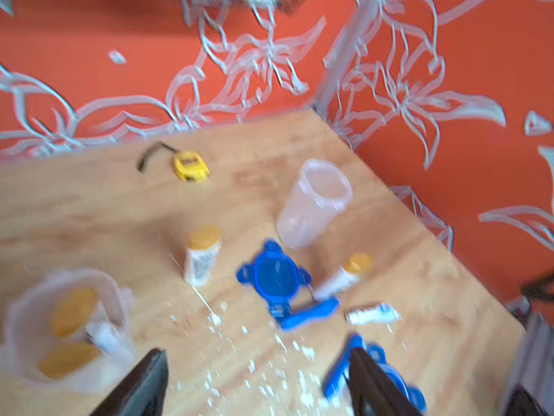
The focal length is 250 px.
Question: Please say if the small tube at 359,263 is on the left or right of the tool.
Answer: Right

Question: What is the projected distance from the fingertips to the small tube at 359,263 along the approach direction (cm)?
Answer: 21.2 cm

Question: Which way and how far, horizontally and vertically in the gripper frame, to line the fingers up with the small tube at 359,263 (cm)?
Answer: Right 13.6 cm; down 11.4 cm

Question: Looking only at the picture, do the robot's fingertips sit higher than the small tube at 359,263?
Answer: No

